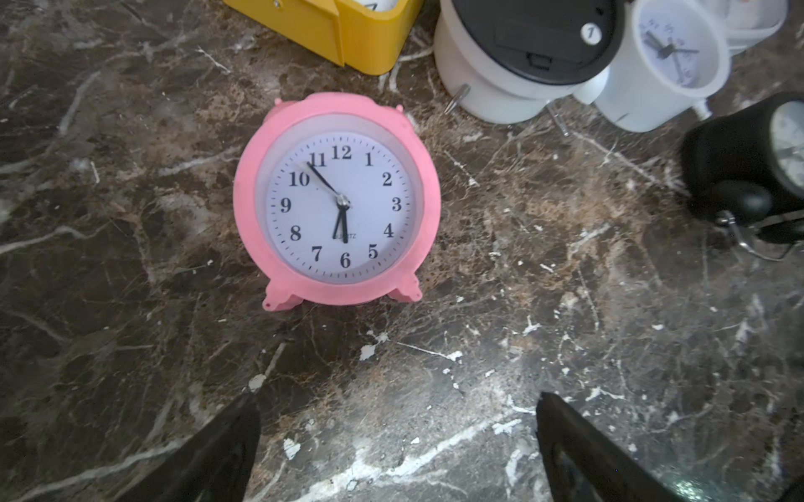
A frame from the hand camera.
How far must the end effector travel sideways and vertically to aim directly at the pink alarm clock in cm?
3.3 cm left and 4.4 cm up should do it.
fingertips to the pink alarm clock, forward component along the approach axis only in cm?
The pink alarm clock: 9.1 cm.
